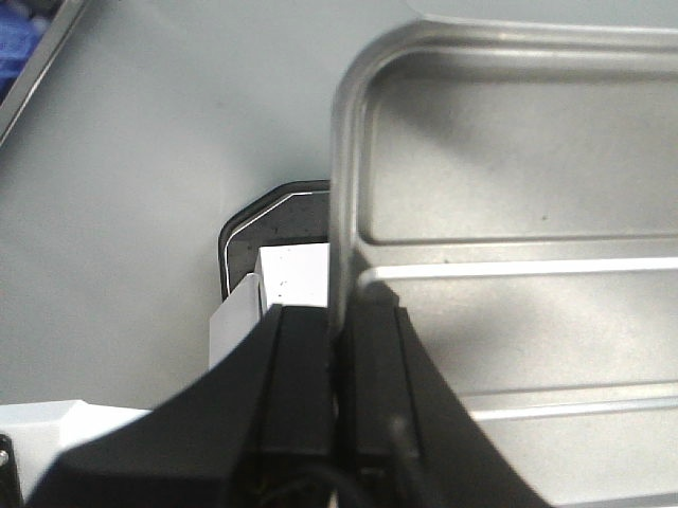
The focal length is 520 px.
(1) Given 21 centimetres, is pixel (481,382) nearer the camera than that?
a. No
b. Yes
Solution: b
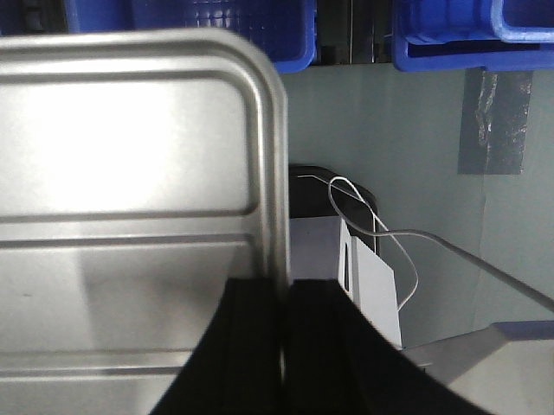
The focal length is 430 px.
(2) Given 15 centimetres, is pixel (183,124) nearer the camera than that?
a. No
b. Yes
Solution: b
